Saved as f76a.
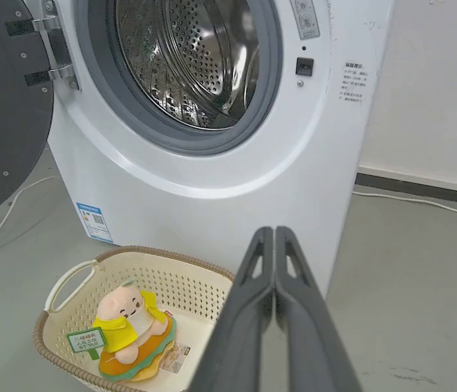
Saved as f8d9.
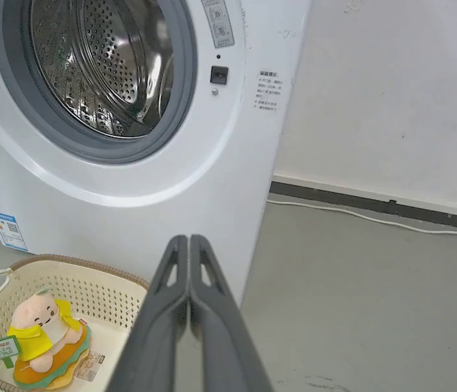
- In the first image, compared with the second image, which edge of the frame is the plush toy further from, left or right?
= left
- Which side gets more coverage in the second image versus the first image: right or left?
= right
